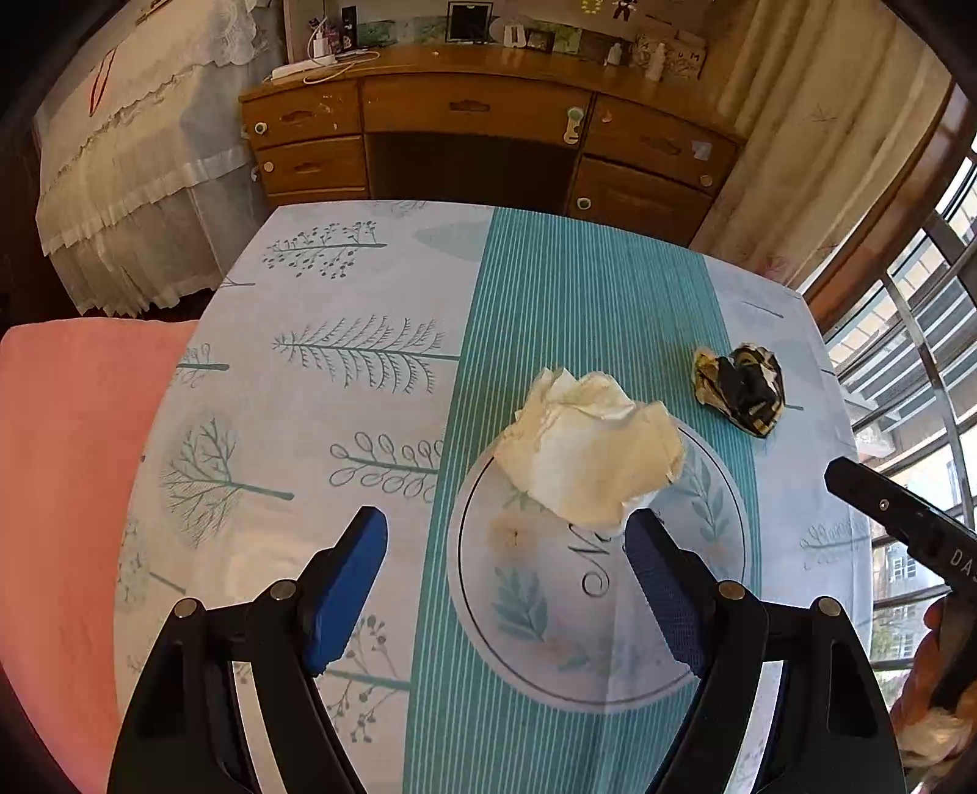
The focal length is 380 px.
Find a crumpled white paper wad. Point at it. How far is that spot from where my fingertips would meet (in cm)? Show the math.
Where the fingertips would meet: at (503, 517), depth ~ 13.1 cm
Crumpled white paper wad: at (588, 449), depth ~ 17.5 cm
Ahead = object depth - fingertip depth = 17.5 - 13.1 = 4.4 cm
Right of the fingertips ~ 4.0 cm
Down from the fingertips ~ -2.0 cm
Total distance = sqrt(ahead**2 + right**2 + down**2) = sqrt(4.4**2 + 4.0**2 + (-2.0)**2) = 6.3 cm
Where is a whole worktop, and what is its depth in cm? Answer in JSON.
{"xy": [341, 428], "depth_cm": 22.2}
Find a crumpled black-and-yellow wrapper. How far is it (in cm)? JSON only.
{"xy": [740, 391], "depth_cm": 21.6}
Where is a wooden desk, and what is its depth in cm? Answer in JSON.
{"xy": [477, 141], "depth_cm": 66.1}
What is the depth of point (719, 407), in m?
0.237
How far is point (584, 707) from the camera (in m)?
0.164
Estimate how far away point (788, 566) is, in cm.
20.7
